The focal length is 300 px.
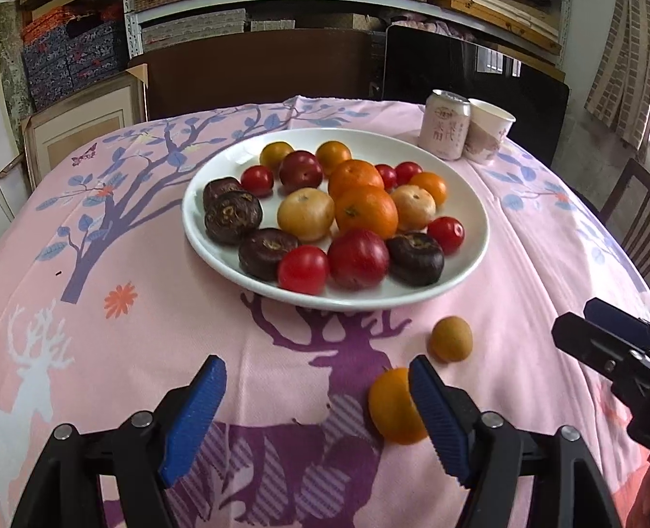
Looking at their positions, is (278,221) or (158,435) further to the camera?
(278,221)

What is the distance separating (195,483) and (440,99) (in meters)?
0.442

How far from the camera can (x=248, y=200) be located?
0.667 feet

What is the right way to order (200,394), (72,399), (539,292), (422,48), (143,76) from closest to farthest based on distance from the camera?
1. (200,394)
2. (72,399)
3. (539,292)
4. (143,76)
5. (422,48)

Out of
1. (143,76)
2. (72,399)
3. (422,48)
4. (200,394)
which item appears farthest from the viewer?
(422,48)

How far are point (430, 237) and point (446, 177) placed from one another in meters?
0.110

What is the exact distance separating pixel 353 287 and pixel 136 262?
17.5 cm

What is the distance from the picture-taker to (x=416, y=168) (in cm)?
27.2

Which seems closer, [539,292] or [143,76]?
[539,292]

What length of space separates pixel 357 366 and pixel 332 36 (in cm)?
109.2

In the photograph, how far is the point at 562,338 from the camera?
106mm

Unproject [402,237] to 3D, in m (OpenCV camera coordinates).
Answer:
(0.054, -0.019, 0.202)

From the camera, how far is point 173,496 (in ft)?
0.337

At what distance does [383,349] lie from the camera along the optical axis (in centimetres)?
17.2

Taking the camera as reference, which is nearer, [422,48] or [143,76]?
[143,76]

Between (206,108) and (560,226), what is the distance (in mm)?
1095

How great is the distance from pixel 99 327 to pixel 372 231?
202 millimetres

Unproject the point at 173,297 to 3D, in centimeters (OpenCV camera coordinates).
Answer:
(-10.6, 2.2, 18.8)

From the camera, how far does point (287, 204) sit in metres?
0.206

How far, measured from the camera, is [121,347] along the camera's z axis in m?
0.158

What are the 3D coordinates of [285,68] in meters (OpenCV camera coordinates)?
(-0.132, -0.697, 0.888)

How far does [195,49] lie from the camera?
774 millimetres

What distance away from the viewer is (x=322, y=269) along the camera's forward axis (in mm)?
171
